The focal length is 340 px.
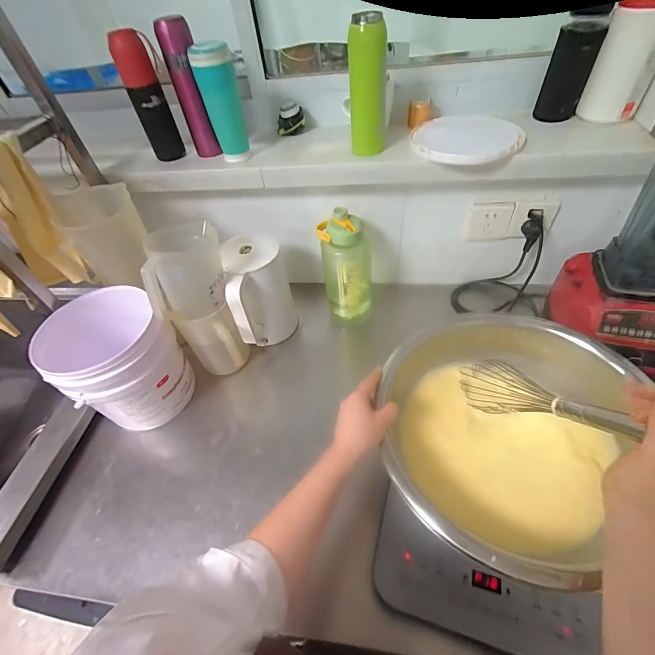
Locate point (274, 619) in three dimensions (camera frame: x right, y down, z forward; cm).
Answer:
(-5.1, 27.8, 32.4)

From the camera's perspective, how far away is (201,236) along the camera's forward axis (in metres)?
0.647

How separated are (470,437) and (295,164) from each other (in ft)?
2.037

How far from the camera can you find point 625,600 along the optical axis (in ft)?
0.948

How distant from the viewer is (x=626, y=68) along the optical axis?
0.609 meters

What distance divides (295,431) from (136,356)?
0.341 meters

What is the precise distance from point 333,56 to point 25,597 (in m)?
1.269

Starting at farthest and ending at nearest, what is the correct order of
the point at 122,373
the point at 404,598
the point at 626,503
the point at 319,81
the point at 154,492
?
1. the point at 319,81
2. the point at 154,492
3. the point at 122,373
4. the point at 404,598
5. the point at 626,503

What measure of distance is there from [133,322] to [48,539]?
0.406 meters

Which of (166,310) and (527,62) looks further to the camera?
(527,62)

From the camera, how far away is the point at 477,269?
0.866 m

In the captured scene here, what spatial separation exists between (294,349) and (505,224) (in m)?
0.580

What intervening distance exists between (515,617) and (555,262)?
0.736 meters

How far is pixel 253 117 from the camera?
0.825m

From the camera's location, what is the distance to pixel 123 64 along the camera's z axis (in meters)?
0.660

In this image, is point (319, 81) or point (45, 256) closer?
point (45, 256)

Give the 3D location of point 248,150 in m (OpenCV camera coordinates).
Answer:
(-0.175, -0.394, 0.757)

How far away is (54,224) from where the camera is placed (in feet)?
2.073

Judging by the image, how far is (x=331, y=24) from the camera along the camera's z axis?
2.458 feet

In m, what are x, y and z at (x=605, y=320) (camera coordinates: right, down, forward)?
(0.488, -0.013, 0.600)

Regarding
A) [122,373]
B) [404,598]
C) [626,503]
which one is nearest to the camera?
[626,503]

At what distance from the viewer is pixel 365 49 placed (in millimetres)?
576

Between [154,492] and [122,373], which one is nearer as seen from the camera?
[122,373]
